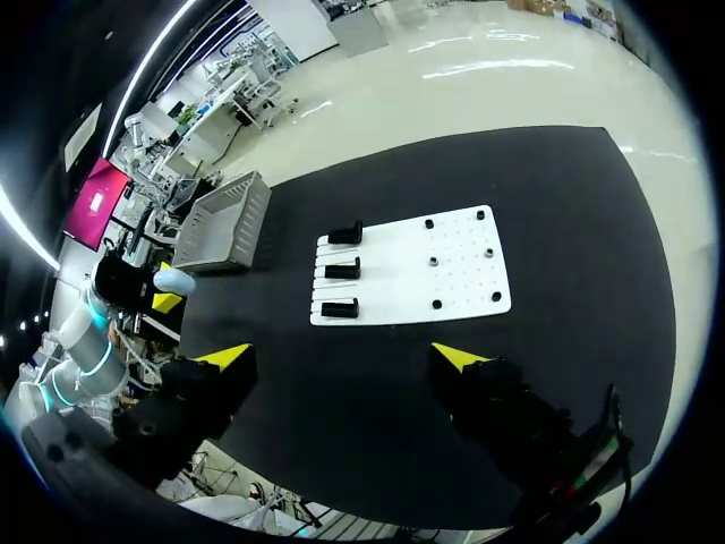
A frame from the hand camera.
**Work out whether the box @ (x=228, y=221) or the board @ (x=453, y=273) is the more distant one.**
The box.

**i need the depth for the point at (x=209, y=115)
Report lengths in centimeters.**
237 centimeters.

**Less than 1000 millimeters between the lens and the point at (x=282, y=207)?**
Yep.

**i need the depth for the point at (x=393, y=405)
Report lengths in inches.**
11 inches.

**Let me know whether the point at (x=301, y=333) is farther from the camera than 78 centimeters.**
Nope.

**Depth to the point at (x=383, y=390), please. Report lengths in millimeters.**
291 millimeters.

